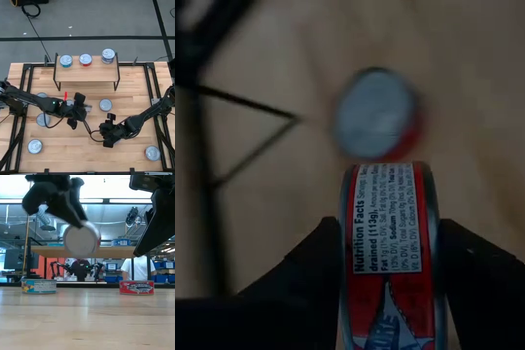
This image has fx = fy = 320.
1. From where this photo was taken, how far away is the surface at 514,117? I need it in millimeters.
230
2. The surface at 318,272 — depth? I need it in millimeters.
67
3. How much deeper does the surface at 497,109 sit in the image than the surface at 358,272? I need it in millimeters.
150
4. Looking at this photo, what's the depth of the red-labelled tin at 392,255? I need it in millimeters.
89
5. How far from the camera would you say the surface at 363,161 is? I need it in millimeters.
324
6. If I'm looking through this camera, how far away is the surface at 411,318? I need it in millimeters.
86
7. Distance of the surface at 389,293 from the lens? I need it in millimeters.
87
